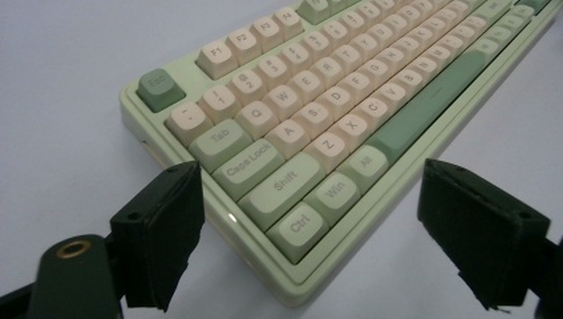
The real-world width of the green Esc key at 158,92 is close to 0.018 m.
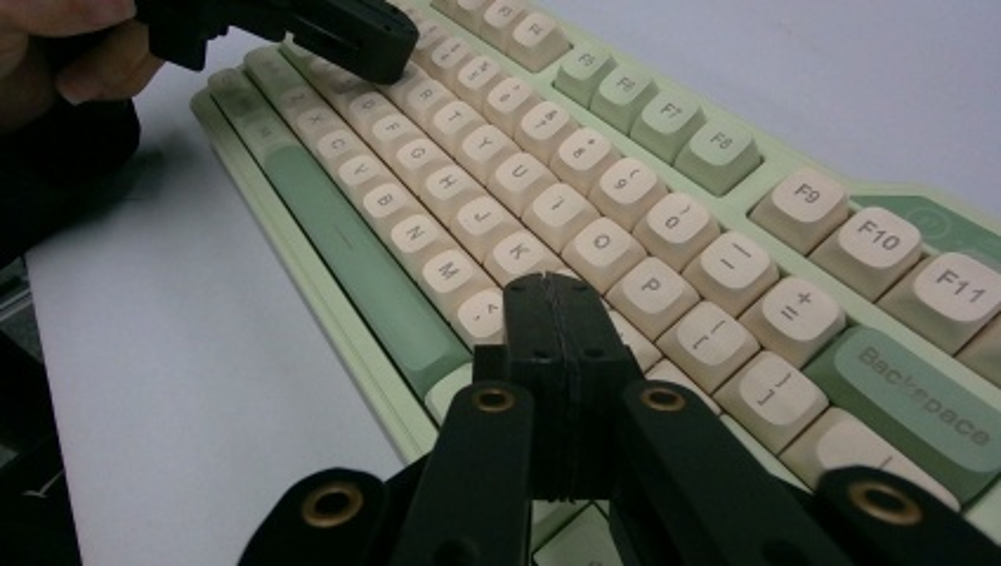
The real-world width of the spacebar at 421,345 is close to 0.017 m.
